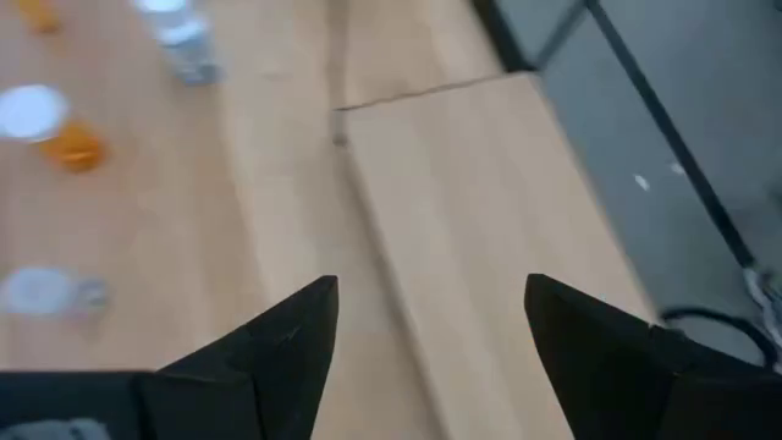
To reach the white bottle at pixel (177, 23), the small orange bottle at pixel (39, 122) would have to move horizontally in the image, toward the right.
The way the small orange bottle at pixel (39, 122) must go, vertically in the frame, to land at the white bottle at pixel (177, 23) is up.
